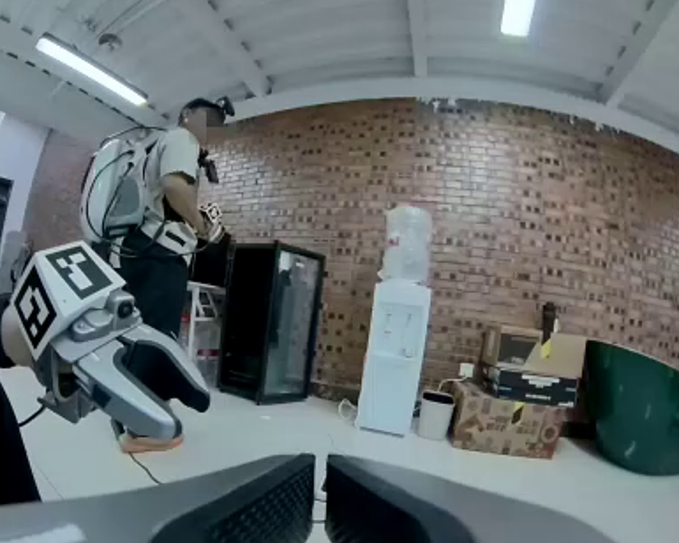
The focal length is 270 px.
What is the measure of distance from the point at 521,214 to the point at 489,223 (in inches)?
9.61

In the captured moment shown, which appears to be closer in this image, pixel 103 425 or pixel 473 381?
pixel 103 425

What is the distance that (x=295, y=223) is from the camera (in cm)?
210.2

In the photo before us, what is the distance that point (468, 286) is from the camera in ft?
5.625

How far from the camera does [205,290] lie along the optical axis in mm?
1796

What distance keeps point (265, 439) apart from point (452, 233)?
1.709 m

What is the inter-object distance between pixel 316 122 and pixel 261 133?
1.706 ft

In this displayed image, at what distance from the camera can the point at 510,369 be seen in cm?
122.8

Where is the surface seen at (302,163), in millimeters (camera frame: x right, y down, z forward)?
(-293, -898, 2166)

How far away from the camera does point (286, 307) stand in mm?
1721

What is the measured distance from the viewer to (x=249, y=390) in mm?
1566

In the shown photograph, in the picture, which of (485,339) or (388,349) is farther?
(485,339)

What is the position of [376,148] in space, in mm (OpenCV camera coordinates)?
(286, -946, 2022)

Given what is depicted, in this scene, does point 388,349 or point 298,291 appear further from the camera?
point 298,291

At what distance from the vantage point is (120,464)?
61.3cm

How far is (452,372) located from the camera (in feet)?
5.376

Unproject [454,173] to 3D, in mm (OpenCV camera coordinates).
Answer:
(815, -718, 1850)

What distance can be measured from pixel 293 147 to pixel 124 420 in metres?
2.384

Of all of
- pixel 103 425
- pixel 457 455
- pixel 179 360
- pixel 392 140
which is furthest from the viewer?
pixel 392 140

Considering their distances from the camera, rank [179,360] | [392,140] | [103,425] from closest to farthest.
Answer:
1. [179,360]
2. [103,425]
3. [392,140]

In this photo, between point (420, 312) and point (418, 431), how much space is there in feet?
2.275

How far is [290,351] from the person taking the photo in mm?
1728

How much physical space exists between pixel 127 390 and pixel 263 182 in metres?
2.302
